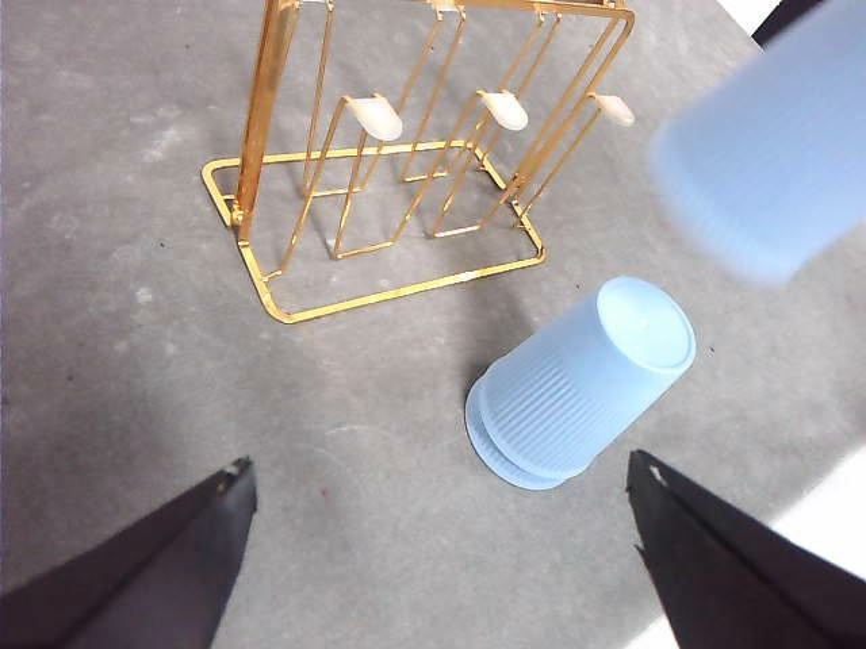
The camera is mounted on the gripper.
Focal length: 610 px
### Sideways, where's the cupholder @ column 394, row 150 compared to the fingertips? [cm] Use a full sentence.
Measured left/right from the fingertips, the cupholder @ column 394, row 150 sits 4.0 cm to the left.

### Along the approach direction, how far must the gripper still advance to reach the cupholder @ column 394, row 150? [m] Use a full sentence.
Only counting the approach direction, the cupholder @ column 394, row 150 is forward of the fingertip plane by 0.403 m.

